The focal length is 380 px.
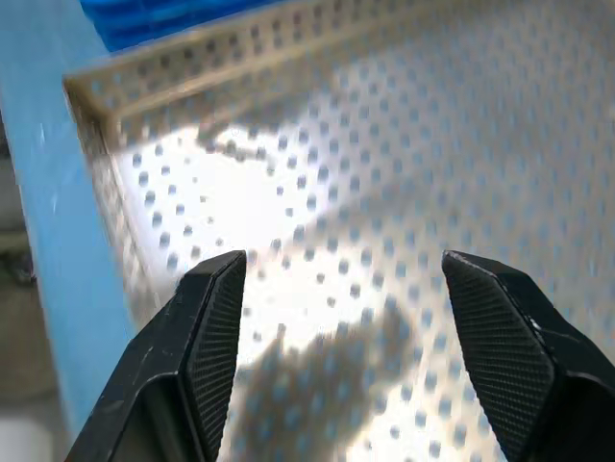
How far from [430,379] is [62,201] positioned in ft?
0.67

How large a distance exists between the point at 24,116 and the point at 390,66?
8.61 inches

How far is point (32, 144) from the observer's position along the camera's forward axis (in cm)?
20.9

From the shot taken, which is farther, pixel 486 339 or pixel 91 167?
pixel 91 167

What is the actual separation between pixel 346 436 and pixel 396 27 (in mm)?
241

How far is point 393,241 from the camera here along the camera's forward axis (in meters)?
0.19

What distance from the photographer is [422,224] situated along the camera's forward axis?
0.20 m

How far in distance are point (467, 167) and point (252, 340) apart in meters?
0.15

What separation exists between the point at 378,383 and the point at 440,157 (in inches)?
5.01

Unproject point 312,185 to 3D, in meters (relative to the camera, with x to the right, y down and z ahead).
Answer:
(0.008, -0.024, 0.203)

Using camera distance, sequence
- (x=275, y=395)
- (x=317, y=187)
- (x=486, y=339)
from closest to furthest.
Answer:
1. (x=486, y=339)
2. (x=275, y=395)
3. (x=317, y=187)

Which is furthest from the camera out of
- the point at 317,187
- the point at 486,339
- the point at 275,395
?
the point at 317,187

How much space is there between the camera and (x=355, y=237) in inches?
7.61

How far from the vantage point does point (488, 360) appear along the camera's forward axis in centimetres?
7.9

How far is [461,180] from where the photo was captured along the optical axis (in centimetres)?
20.9

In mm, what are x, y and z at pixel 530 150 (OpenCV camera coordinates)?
(138, -47, 221)

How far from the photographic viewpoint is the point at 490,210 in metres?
0.20

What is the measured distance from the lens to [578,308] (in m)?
0.19

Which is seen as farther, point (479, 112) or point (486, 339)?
point (479, 112)

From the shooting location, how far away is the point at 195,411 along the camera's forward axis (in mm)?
63

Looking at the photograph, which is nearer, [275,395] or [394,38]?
[275,395]

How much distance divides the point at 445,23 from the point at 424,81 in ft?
0.18

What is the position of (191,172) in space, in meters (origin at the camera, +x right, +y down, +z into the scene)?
(-0.057, -0.031, 0.203)
